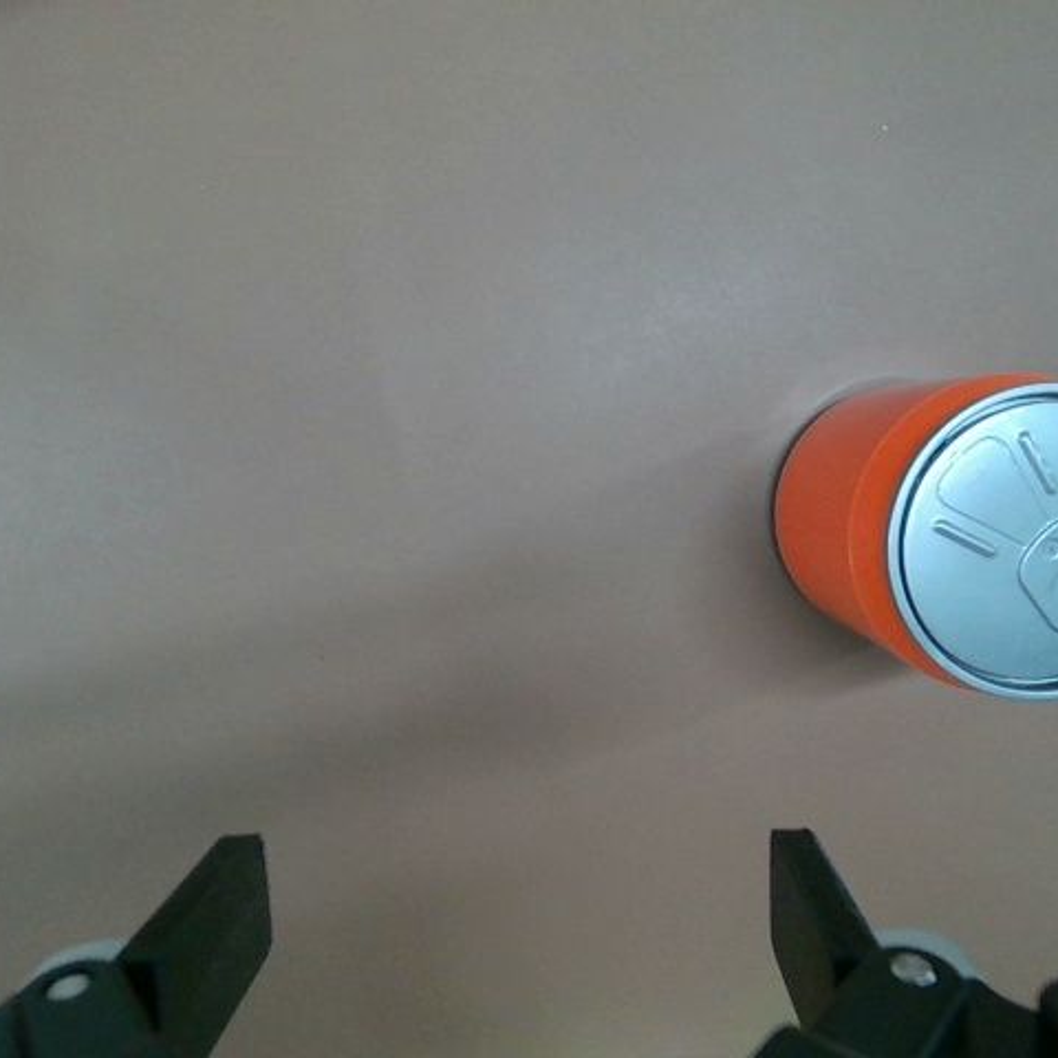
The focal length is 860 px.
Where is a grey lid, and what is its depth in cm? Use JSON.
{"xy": [1048, 512], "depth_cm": 43.4}
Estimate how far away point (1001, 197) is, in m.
0.606
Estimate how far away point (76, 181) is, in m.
0.594
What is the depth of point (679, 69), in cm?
59.2
